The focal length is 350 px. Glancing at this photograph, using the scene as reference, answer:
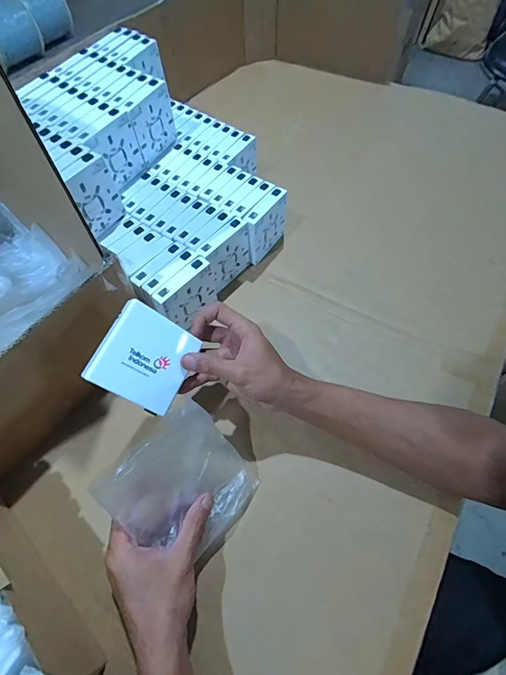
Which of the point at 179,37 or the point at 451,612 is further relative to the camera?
the point at 179,37

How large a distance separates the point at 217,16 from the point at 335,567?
1026 millimetres

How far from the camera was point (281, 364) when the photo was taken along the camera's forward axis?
37.7 cm

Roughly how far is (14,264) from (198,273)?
0.997ft

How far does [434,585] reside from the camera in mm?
344

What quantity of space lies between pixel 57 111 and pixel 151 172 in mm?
137

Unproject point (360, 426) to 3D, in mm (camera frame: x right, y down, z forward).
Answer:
(111, 92, 365)

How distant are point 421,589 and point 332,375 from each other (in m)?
0.240

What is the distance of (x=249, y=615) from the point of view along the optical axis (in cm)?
34.4

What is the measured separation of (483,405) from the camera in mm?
438

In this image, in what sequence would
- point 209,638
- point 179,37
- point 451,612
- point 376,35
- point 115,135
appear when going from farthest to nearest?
point 376,35, point 179,37, point 115,135, point 451,612, point 209,638

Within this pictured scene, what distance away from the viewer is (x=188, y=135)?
0.595 meters

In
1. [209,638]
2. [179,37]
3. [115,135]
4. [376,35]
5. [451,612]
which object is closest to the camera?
[209,638]

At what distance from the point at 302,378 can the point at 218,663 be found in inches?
10.71

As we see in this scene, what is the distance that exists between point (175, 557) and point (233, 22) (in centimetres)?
102.8

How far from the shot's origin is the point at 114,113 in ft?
1.570

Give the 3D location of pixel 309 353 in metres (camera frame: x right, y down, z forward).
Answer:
(0.077, 0.022, 0.483)

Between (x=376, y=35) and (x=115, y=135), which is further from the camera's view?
(x=376, y=35)

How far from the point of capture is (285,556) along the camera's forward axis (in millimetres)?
369

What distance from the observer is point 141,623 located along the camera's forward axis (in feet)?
0.936

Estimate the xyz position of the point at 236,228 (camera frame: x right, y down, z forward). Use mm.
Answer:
(-23, -153, 492)

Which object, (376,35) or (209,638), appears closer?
(209,638)

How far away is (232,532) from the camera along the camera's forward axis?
375mm
